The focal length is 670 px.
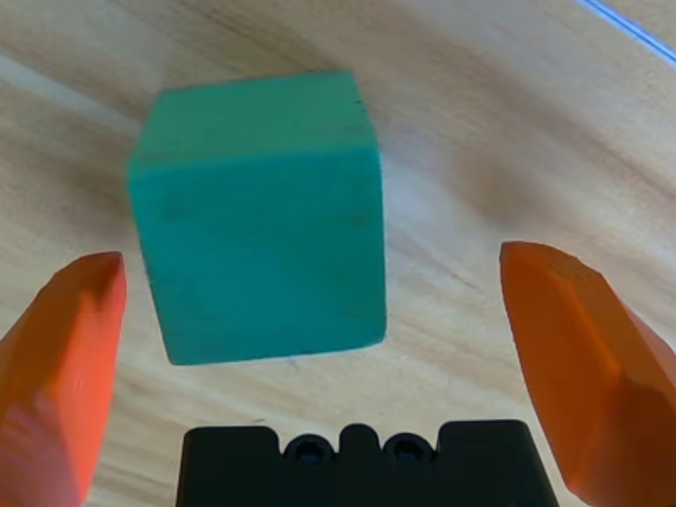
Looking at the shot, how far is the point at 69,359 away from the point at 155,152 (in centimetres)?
3.6

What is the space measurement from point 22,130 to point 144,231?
0.169 feet

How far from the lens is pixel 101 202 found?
0.478 feet

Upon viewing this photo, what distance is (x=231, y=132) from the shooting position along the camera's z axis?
0.111m

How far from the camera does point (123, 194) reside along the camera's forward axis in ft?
0.475

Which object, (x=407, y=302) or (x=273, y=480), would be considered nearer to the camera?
(x=273, y=480)

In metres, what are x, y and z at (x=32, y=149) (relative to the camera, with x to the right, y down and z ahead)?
(-0.066, -0.023, 0.137)

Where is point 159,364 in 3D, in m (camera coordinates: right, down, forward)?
(-0.047, 0.029, 0.172)

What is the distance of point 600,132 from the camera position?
0.485ft

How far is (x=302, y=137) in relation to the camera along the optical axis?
0.106 metres

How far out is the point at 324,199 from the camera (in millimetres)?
105

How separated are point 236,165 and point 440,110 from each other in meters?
0.057

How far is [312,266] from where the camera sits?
111 millimetres

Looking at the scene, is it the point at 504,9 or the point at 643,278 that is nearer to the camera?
the point at 504,9

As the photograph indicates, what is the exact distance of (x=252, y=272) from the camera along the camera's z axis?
0.111 meters

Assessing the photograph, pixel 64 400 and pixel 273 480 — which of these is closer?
pixel 273 480

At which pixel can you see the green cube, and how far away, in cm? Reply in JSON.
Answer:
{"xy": [260, 214], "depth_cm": 10.5}

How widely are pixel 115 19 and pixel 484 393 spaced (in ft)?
0.439
